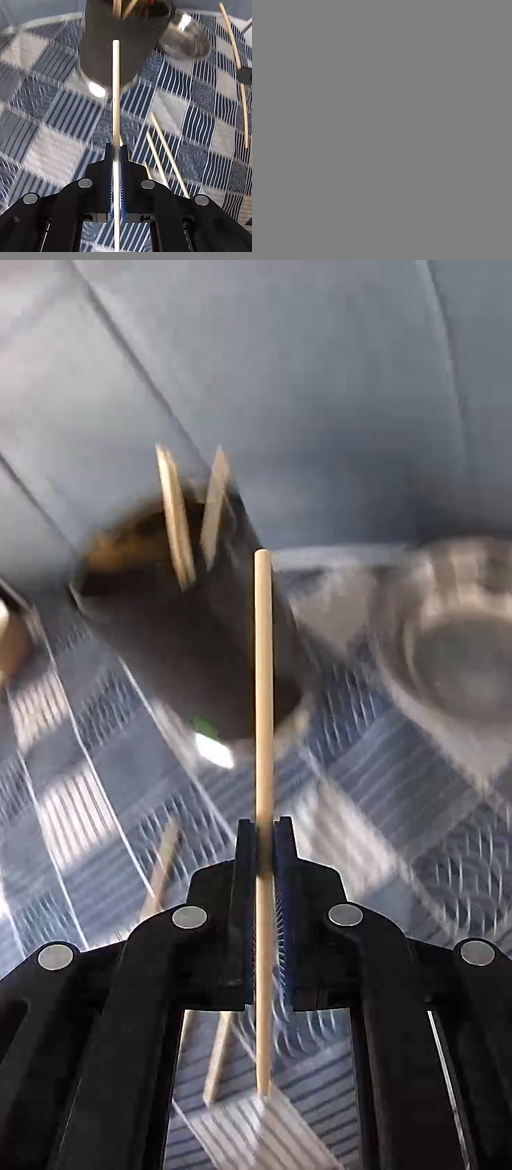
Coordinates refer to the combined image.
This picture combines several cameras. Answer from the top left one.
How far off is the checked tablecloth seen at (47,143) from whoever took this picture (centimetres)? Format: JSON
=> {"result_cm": 24.8}
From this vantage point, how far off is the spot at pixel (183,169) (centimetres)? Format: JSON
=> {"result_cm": 29.6}
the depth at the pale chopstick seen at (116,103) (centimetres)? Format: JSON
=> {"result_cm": 11.9}
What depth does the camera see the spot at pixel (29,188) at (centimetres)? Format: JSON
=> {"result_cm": 22.0}
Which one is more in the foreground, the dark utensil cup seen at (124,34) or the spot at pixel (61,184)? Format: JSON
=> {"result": "dark utensil cup seen at (124,34)"}
